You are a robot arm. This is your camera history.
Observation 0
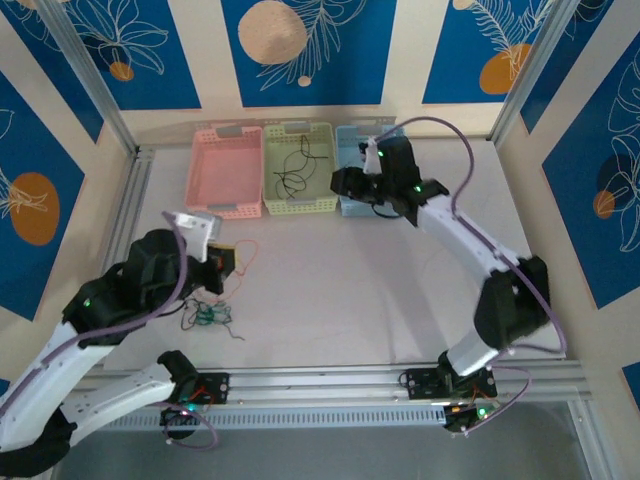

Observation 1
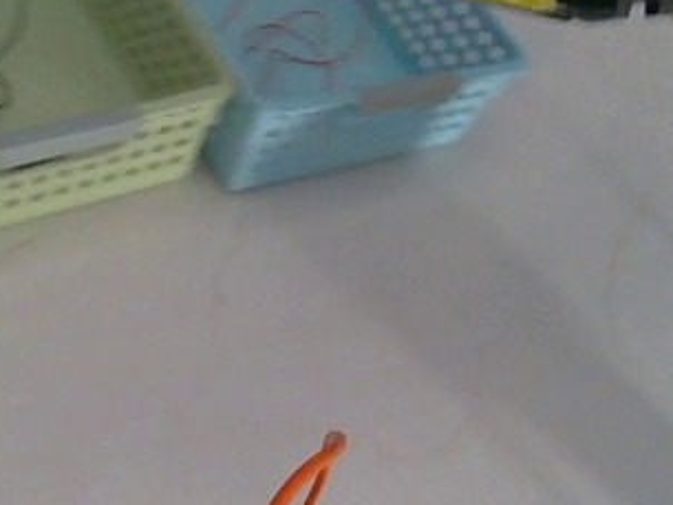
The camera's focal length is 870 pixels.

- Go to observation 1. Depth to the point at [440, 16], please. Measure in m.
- 0.639 metres
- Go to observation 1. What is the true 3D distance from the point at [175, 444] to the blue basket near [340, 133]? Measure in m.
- 0.220 metres
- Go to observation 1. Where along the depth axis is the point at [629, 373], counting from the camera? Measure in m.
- 0.572 metres
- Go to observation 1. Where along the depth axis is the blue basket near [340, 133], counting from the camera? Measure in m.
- 0.545 metres
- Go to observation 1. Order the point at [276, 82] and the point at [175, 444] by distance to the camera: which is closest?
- The point at [175, 444]
